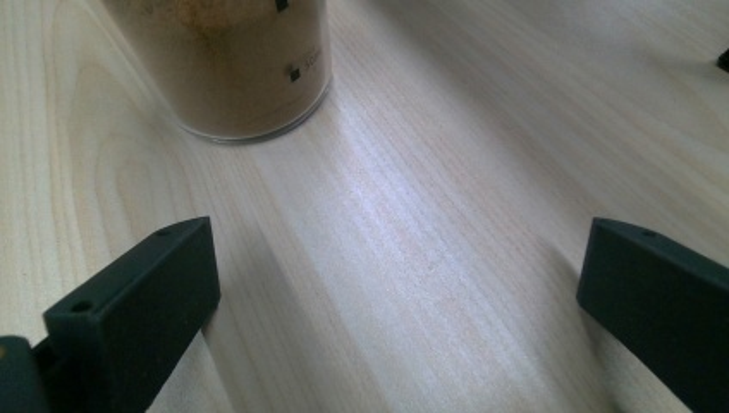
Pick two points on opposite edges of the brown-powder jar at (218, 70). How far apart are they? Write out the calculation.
Actual span ~ 7.3 cm
Endpoints: (147, 70), (329, 70)
Span in the image = 329 - 147 = 182 px
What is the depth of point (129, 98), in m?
0.186
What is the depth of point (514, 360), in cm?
12.2
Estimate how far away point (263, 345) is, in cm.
12.7
